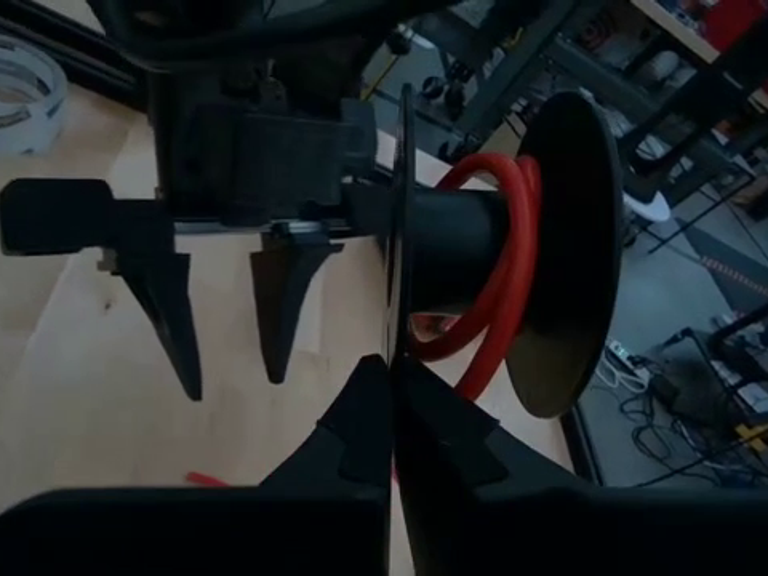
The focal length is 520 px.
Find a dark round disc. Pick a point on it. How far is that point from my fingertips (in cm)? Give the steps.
Where the fingertips would meet: pixel (391, 379), depth: about 10.9 cm
Dark round disc: pixel (568, 141), depth: about 11.5 cm
Ahead = object depth - fingertip depth = 11.5 - 10.9 = 0.6 cm
Right of the fingertips: about 4.0 cm
Down from the fingertips: about -5.2 cm
Straight-line distance = sqrt(ahead^2 + right^2 + down^2) = sqrt(0.6^2 + 4.0^2 + (-5.2)^2) = 6.6 cm
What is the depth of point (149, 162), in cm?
49.5
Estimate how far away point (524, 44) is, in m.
2.207
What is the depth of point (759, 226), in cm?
433.1
